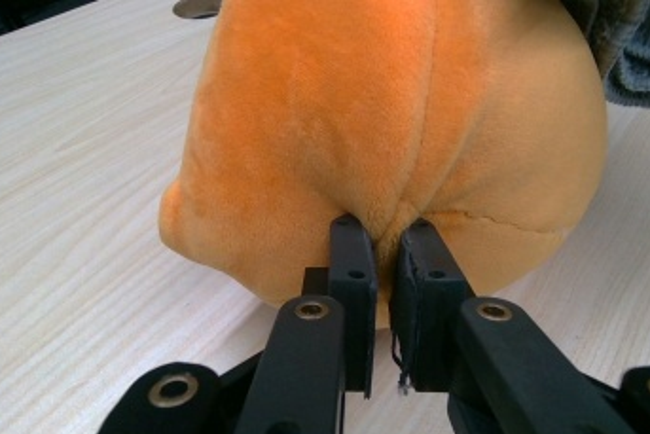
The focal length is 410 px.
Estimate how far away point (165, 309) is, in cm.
17.1
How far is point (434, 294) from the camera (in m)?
0.078
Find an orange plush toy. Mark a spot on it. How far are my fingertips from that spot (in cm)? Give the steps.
Where the fingertips would meet: pixel (378, 254), depth ≈ 11.4 cm
Orange plush toy: pixel (387, 133), depth ≈ 10.0 cm
Ahead = object depth − fingertip depth = 10.0 − 11.4 = -1.4 cm
Right of the fingertips ≈ 0.1 cm
Down from the fingertips ≈ -3.0 cm
Straight-line distance = √(ahead² + right² + down²) = √((-1.4)² + 0.1² + (-3.0)²) = 3.3 cm
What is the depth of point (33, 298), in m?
0.175
